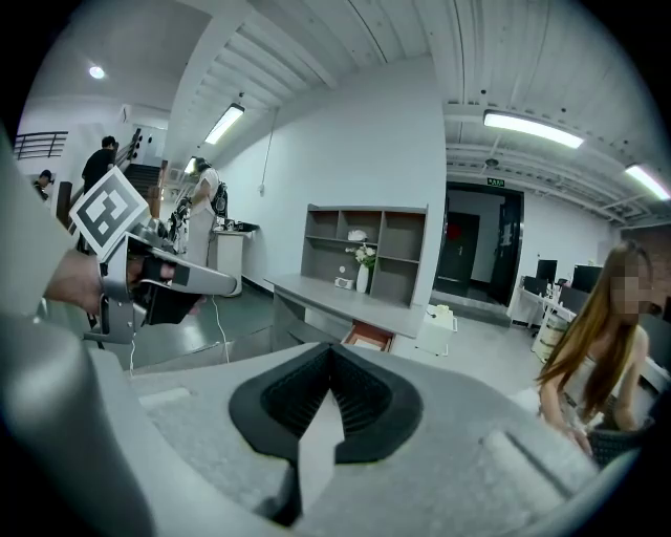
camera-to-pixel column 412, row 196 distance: 0.90 metres
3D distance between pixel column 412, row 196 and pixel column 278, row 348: 1.53 metres
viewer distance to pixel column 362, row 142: 1.04 metres
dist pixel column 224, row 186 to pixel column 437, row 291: 4.34 metres
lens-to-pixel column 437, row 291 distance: 3.31 metres
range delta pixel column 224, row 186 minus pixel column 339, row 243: 0.19 metres
